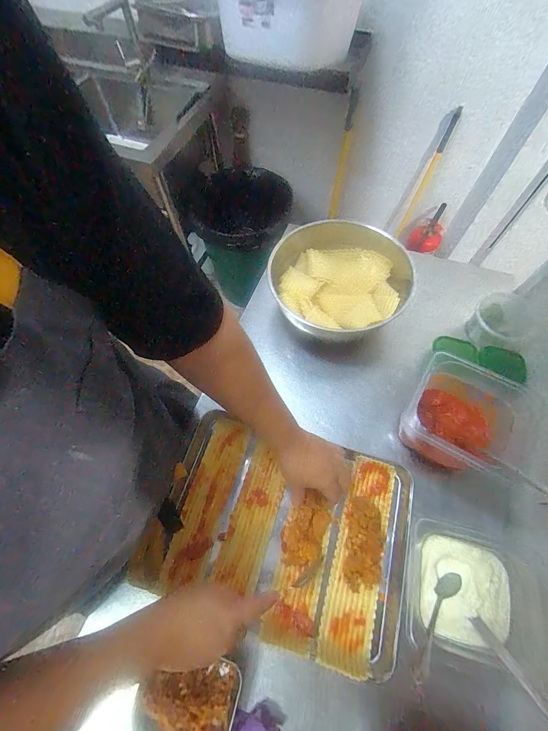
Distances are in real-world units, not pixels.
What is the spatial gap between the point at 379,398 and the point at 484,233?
1.151 meters

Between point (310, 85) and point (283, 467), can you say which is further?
point (310, 85)

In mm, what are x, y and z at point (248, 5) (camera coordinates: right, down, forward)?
(-58, -822, 693)

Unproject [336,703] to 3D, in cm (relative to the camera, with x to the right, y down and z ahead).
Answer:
(9.0, 48.2, 43.3)

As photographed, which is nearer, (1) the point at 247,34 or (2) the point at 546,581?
(2) the point at 546,581

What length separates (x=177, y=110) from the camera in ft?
3.889

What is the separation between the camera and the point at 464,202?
1.293m

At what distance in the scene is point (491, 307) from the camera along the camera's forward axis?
673 mm

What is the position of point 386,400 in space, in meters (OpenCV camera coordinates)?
(0.233, 0.072, 0.628)

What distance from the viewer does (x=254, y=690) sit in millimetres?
441

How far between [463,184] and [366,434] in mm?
1254

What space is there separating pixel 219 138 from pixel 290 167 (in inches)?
12.29

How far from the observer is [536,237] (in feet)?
3.784

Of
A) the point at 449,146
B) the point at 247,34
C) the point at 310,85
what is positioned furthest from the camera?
the point at 449,146

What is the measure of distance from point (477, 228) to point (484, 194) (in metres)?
0.130

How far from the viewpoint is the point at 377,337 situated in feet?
2.131

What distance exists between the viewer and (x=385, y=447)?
0.593 metres

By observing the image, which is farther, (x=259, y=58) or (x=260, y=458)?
(x=259, y=58)

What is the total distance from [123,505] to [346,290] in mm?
588

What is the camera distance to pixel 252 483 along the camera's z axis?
1.824 feet

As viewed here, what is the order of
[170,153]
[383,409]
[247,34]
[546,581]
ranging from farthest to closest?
[170,153]
[247,34]
[383,409]
[546,581]

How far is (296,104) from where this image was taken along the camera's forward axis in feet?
3.187

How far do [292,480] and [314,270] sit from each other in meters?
0.473
